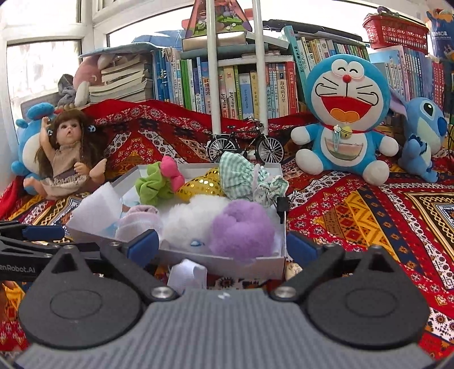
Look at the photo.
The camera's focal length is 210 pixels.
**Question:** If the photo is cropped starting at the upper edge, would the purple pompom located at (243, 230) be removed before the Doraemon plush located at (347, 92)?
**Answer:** No

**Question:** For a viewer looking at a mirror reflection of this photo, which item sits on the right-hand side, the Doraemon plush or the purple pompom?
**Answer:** The purple pompom

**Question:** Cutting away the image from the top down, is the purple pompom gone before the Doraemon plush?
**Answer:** No

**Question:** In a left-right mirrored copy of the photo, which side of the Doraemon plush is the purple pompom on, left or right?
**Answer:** Right

